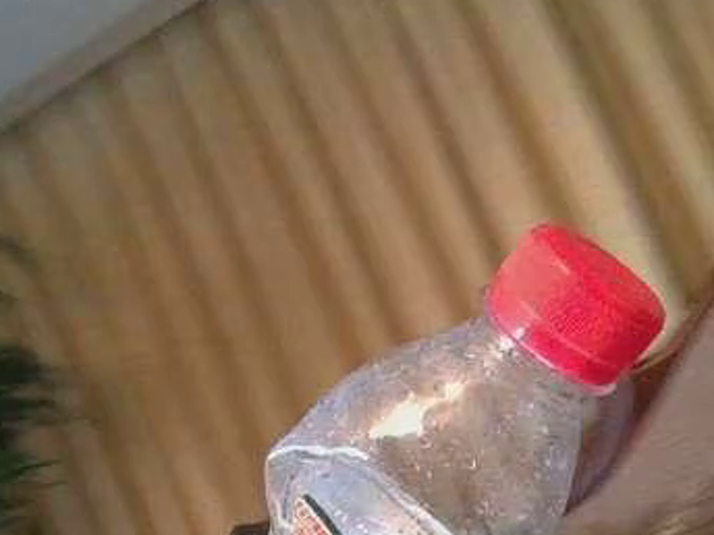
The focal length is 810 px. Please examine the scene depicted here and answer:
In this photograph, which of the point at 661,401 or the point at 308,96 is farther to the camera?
the point at 308,96

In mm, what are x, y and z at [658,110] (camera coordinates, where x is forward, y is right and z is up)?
(2153, 776, 399)

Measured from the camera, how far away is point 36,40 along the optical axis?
2275 mm

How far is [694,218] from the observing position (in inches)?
83.53

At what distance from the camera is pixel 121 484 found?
2.614 meters

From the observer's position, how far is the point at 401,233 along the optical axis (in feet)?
7.652

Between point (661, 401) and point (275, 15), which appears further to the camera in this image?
point (275, 15)

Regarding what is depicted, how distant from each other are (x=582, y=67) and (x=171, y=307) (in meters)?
1.390

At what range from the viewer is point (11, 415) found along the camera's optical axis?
215.3 centimetres

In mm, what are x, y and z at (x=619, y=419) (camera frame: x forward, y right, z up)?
(1636, 533, -311)

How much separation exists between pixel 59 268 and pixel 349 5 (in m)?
1.256

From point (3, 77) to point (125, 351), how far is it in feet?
2.927

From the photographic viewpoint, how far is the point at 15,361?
2.089 m

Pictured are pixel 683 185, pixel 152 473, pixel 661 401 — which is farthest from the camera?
pixel 152 473

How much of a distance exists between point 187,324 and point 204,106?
0.671 metres

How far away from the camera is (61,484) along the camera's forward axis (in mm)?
2681

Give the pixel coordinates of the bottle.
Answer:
[455, 463]

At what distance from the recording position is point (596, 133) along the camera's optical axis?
7.027 feet
